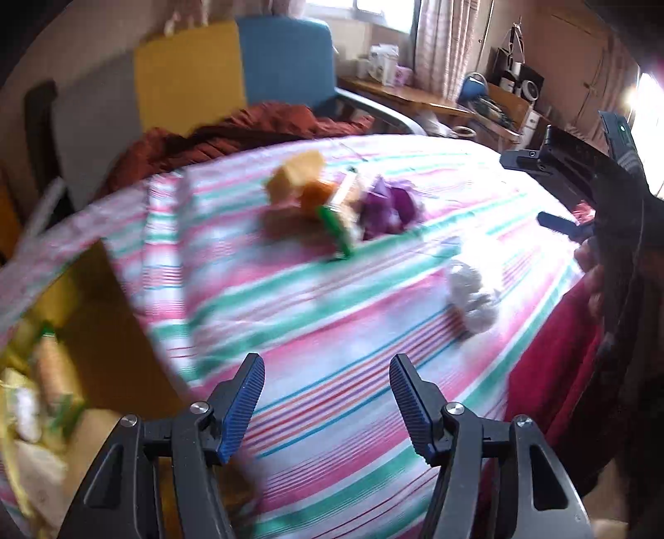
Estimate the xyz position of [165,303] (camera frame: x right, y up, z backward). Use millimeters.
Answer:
(-154, -13, -210)

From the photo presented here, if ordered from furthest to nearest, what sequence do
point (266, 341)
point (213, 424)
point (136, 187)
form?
point (136, 187), point (266, 341), point (213, 424)

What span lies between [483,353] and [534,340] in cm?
6.9

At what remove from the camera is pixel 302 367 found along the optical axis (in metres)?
0.183

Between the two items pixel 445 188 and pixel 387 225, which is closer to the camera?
pixel 387 225

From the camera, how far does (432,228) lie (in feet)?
0.995

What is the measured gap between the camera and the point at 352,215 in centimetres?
24.6

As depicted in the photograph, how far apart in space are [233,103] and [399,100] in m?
0.634

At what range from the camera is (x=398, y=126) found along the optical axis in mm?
656

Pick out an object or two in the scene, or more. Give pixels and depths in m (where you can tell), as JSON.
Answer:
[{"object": "clear plastic wad", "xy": [473, 299]}, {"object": "striped cloth", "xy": [332, 331], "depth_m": 0.203}, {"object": "yellow sponge", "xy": [297, 176], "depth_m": 0.256}, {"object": "green-edged snack bar", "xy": [338, 219], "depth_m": 0.228}, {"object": "gold tin", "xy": [103, 314]}, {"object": "red cloth", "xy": [552, 339]}]

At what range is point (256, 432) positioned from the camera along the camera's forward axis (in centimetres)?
15.2

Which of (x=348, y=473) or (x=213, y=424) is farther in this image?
(x=348, y=473)

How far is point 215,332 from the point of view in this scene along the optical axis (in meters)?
0.194

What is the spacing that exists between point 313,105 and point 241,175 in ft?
2.408

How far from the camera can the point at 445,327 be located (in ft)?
0.698

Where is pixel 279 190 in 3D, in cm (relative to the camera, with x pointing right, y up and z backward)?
(-5.2, 11.1, -26.8)

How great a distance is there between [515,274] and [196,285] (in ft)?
1.221

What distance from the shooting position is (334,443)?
5.95 inches
